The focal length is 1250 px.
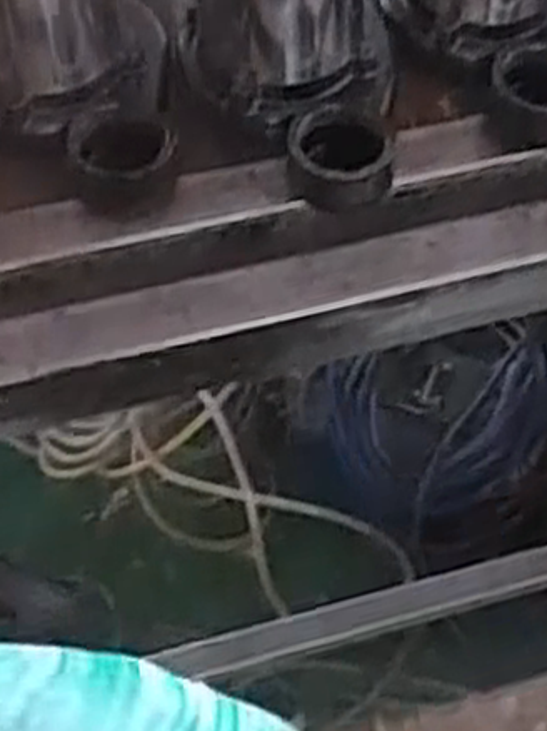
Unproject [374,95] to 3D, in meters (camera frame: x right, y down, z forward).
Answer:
(0.054, -0.146, 0.666)

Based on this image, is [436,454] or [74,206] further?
[436,454]

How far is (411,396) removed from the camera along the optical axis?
133.5 cm

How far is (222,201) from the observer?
66.1 cm

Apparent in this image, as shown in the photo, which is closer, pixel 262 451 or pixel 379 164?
pixel 379 164

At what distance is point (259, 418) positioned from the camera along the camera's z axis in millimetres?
1372

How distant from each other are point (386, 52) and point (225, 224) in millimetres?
132

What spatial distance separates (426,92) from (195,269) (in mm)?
176

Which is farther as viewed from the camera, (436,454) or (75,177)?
(436,454)

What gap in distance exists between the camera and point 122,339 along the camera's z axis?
614mm

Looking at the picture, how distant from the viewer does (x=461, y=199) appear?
2.223 ft

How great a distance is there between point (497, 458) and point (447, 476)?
55 mm

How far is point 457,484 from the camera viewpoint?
1.314 meters

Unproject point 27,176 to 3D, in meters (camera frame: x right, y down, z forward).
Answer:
(-0.129, -0.099, 0.655)

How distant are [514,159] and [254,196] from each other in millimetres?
143

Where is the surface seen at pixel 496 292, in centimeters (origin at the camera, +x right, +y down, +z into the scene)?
(11.8, -3.8, 65.9)

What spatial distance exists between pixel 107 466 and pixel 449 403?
0.370 m

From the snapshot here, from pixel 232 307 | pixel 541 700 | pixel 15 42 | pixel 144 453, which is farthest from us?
pixel 144 453

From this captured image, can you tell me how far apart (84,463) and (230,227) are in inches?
29.69

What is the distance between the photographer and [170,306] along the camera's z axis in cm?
62.6

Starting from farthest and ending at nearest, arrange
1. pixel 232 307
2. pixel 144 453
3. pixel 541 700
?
1. pixel 144 453
2. pixel 232 307
3. pixel 541 700

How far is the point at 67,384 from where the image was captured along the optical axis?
0.627m

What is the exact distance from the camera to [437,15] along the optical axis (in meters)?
0.693
